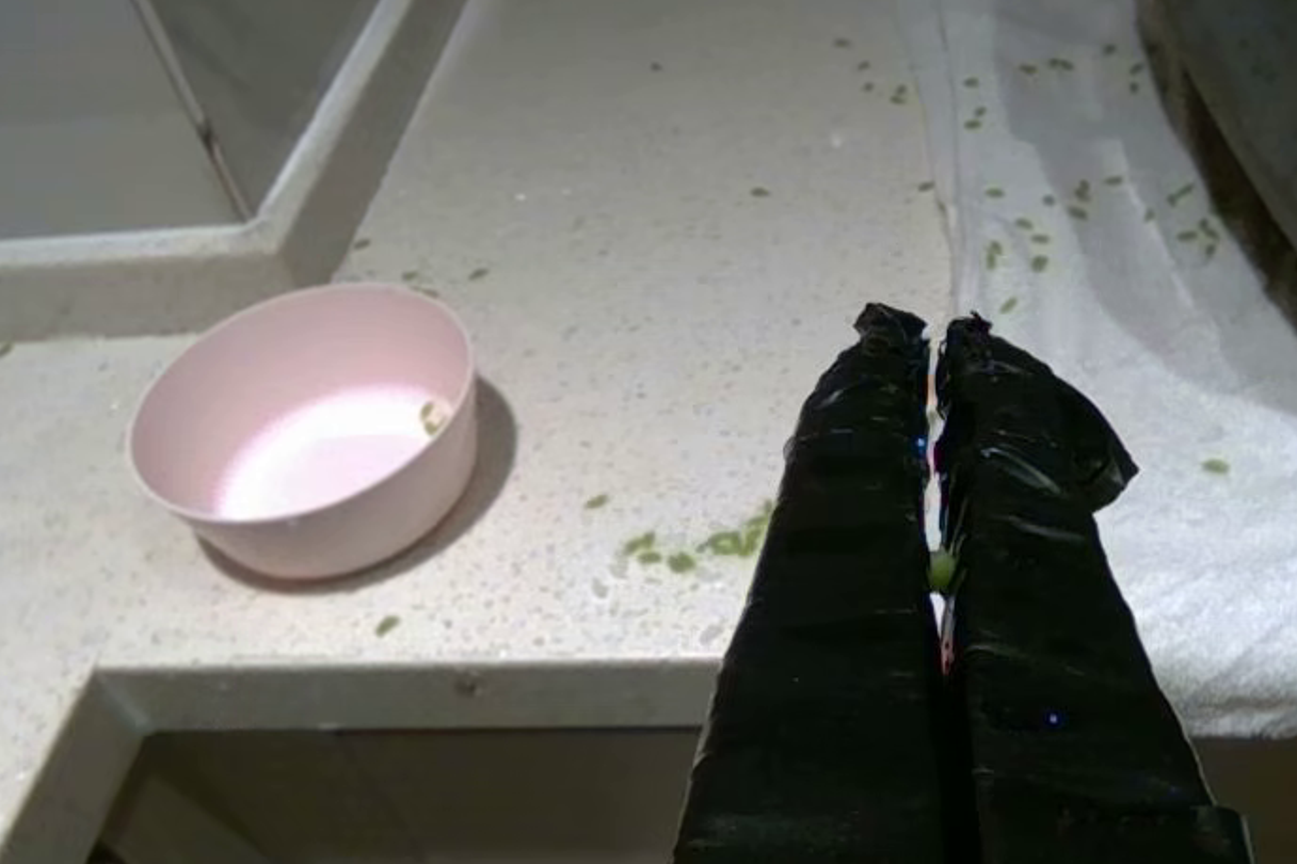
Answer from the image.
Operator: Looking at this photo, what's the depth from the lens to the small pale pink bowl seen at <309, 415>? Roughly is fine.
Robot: 49 centimeters
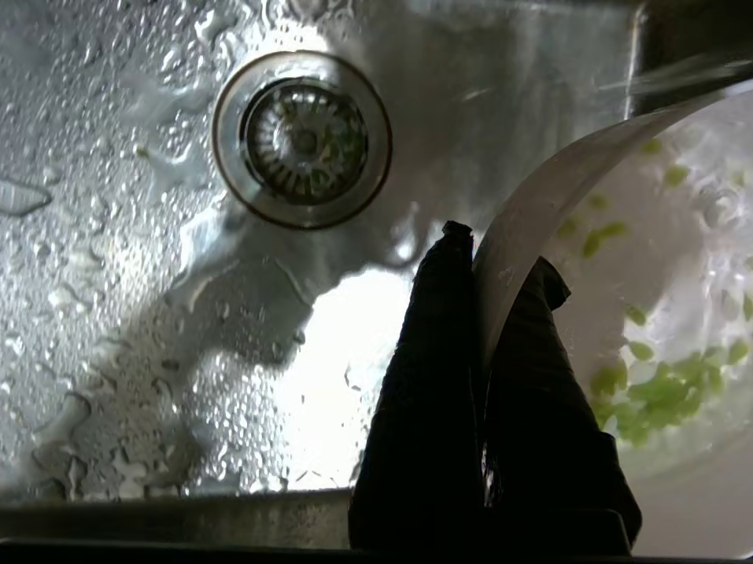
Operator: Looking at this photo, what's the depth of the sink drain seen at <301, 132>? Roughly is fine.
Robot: 34 centimeters
